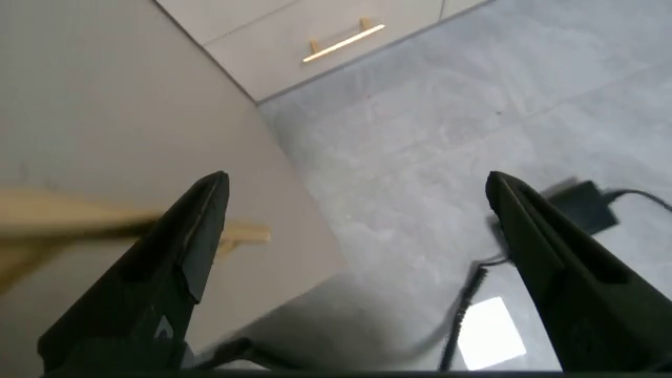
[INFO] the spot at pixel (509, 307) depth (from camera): 68 cm
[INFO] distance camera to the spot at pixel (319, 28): 52 cm
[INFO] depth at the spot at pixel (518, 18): 74 cm
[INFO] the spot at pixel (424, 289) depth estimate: 71 cm
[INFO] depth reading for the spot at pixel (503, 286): 69 cm
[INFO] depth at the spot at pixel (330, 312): 74 cm
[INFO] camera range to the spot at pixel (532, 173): 71 cm
